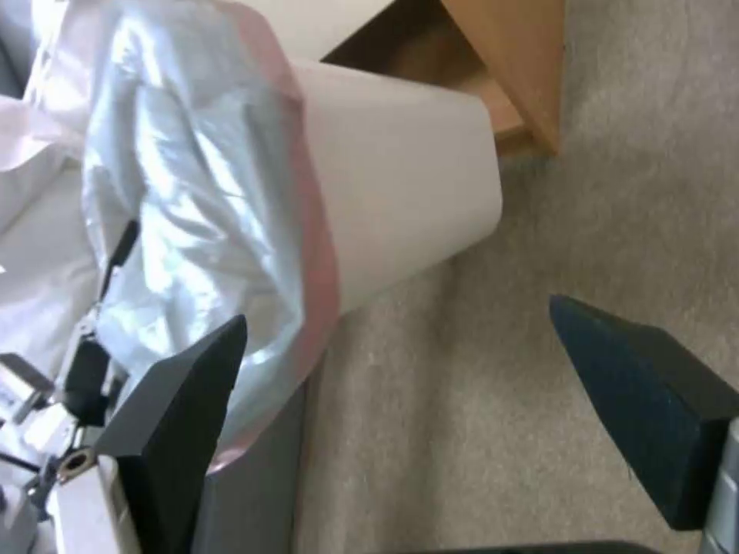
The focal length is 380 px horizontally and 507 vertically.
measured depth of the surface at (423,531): 20.2 inches
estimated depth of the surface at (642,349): 3.5 inches
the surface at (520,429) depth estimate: 17.6 inches
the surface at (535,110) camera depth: 18.0 inches
